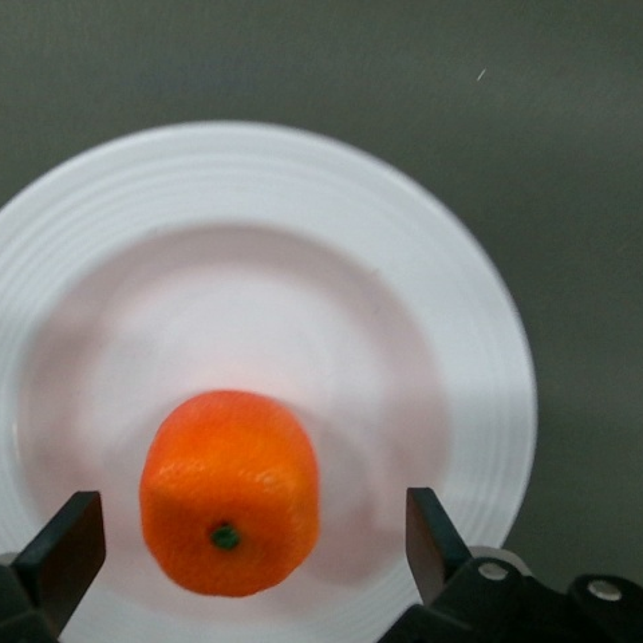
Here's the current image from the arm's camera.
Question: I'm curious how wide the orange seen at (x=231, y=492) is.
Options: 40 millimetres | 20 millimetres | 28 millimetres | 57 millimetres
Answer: 57 millimetres

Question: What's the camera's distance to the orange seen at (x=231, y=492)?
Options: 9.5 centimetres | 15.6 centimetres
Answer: 15.6 centimetres

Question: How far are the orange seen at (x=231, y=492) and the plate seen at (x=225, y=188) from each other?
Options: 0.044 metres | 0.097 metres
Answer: 0.097 metres

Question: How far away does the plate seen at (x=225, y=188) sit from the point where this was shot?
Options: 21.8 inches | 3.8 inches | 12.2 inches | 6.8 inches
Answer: 6.8 inches

